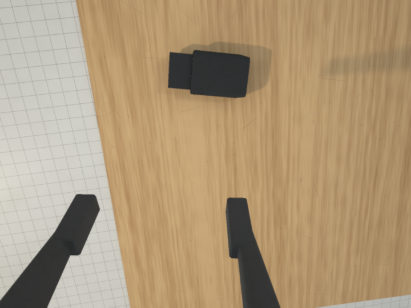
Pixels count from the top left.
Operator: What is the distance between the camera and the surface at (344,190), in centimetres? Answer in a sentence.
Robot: The depth of the surface at (344,190) is 19.9 centimetres.
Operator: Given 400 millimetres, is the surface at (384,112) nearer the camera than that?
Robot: yes
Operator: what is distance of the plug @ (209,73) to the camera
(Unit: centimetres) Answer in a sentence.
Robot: The depth of the plug @ (209,73) is 15.6 centimetres.
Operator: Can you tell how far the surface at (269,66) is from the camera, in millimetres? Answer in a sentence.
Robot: The range from the camera to the surface at (269,66) is 171 millimetres.
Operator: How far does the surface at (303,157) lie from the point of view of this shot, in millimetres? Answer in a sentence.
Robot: Measured from the camera, the surface at (303,157) is 189 millimetres away.
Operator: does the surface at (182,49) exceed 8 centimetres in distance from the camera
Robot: yes
